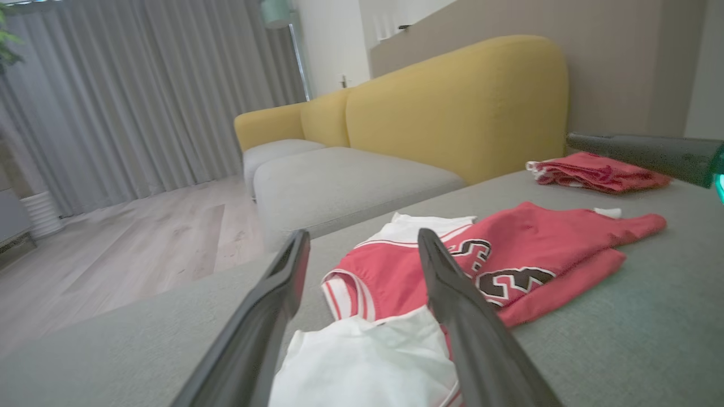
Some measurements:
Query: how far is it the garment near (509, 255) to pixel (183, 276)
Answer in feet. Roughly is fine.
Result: 4
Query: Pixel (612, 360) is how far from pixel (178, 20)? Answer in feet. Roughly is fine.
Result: 13
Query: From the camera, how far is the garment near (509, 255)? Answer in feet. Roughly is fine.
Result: 1
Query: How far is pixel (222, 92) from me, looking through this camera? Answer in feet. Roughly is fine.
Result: 10
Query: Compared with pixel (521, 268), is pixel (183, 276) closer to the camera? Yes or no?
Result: no
